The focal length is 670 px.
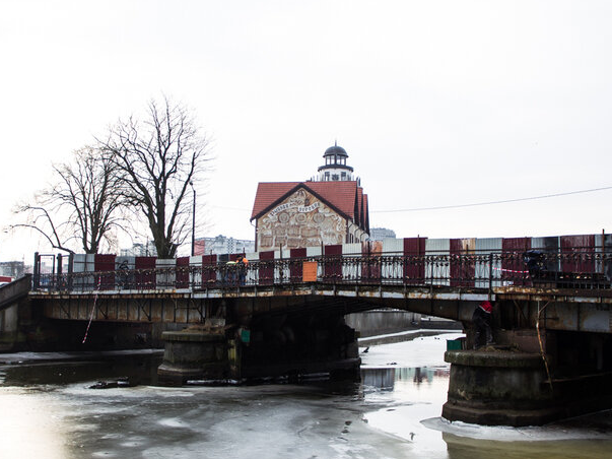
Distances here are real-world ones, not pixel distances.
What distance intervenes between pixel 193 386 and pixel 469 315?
38.2 feet

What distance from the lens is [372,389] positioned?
26582 mm

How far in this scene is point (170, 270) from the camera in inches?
1251

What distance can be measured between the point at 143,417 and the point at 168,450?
14.1 ft

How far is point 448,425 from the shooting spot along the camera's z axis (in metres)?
17.5

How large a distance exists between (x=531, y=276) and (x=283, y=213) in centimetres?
5015

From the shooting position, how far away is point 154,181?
143 ft

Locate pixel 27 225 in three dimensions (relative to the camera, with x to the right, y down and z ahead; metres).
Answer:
(-18.99, -0.24, 45.47)

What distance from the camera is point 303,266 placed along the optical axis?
2525 centimetres

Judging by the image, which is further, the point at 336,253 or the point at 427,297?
the point at 336,253

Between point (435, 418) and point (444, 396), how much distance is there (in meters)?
6.02

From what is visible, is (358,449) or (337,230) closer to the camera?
(358,449)

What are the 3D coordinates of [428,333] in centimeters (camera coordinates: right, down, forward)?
(1224, 1038, 6695)

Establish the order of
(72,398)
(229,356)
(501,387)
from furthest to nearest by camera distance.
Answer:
1. (229,356)
2. (72,398)
3. (501,387)

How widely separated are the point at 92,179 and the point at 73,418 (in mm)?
33681

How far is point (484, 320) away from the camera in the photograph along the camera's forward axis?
19.6 m

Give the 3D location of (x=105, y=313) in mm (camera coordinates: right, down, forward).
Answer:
(-10893, 4540, 36094)

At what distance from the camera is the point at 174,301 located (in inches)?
1230

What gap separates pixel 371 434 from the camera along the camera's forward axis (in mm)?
16674

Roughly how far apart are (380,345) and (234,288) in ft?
86.4

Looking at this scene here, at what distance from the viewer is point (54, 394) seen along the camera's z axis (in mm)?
23140

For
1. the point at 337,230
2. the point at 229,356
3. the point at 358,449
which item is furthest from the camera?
the point at 337,230

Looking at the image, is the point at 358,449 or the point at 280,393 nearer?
the point at 358,449
